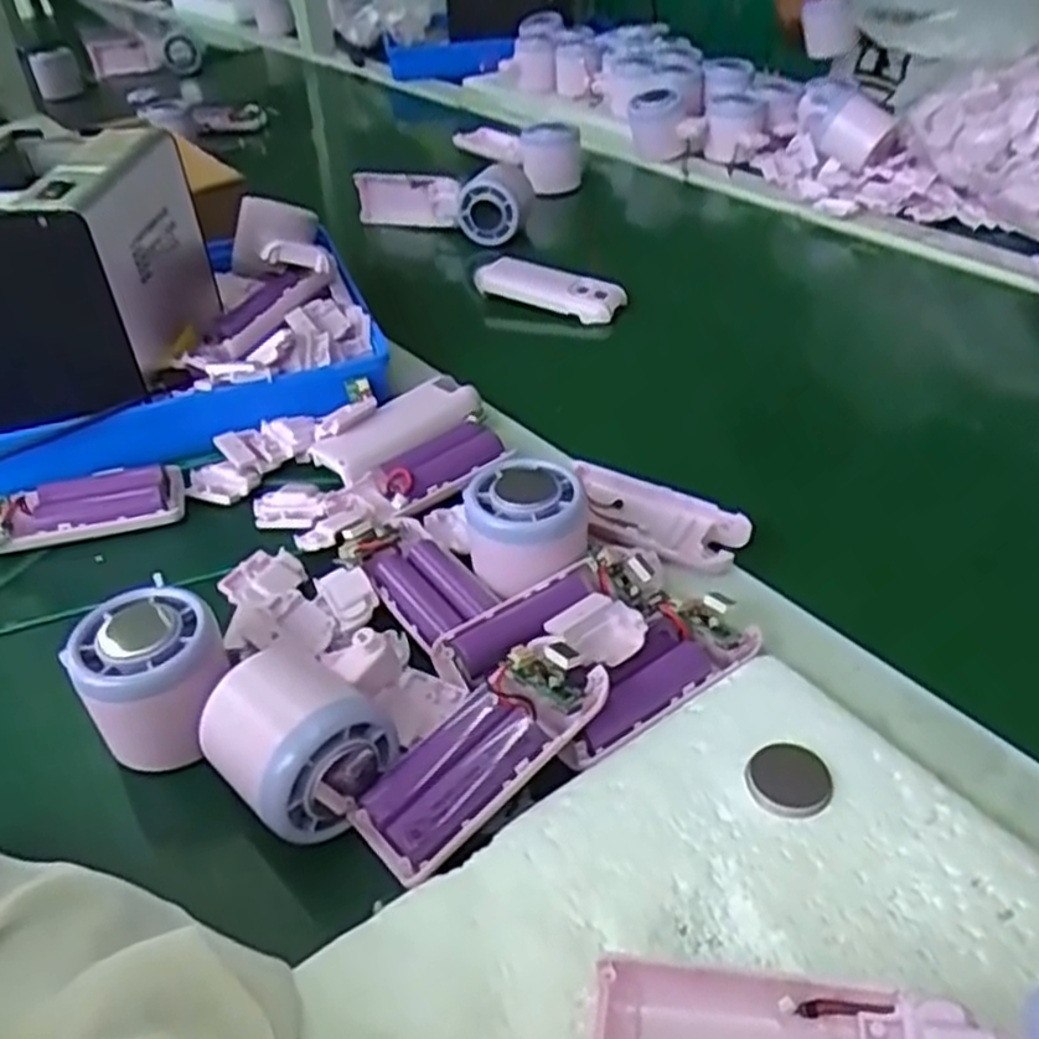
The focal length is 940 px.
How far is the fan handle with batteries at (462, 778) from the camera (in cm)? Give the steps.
Endpoints: (390, 870), (602, 666)
Actual size ≈ 11.0 cm
Apparent size = √((602 − 390)² + (870 − 666)²) = 294 px
Distance from the camera = focal length × actual size ÷ apparent size = 940 × 11.0 ÷ 294 = 35.2 cm
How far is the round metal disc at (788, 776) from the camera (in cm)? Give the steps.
Endpoints: (745, 780), (832, 780)
Actual size ≈ 3.2 cm
Apparent size = 832 − 745 = 87 px
Distance from the camera = focal length × actual size ÷ apparent size = 940 × 3.2 ÷ 87 = 34.6 cm
